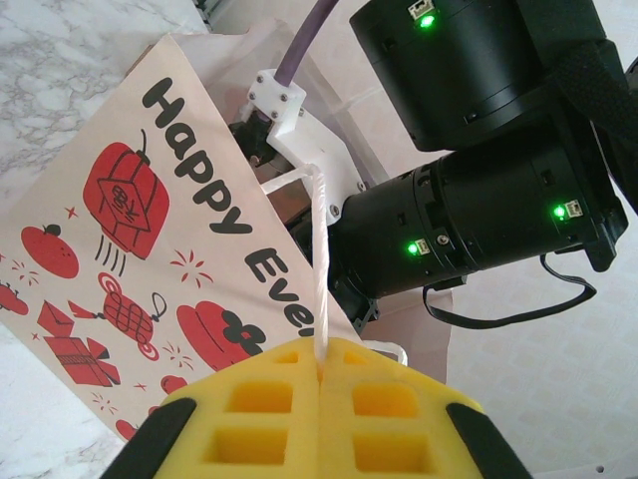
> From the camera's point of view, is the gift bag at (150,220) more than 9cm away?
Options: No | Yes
Yes
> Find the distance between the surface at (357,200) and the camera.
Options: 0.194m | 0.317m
0.194m
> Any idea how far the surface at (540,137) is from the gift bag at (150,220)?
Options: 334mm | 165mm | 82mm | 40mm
165mm
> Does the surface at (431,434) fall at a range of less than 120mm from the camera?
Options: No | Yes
Yes
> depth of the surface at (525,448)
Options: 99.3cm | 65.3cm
65.3cm
